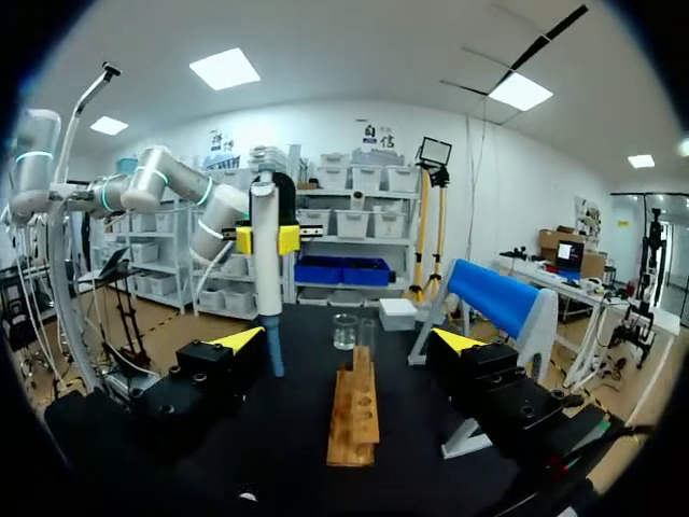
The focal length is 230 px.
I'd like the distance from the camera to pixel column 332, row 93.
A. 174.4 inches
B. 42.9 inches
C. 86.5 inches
C.

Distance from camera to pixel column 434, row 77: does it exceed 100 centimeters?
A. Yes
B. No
A.

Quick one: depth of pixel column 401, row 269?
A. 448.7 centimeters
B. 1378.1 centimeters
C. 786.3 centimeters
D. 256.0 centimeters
D.

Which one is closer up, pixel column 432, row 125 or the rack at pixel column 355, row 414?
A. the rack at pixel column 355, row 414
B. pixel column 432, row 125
A.

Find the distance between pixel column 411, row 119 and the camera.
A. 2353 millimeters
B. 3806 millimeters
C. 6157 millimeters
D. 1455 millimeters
A.

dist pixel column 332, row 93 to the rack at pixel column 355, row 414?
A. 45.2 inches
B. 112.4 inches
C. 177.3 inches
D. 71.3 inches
B.

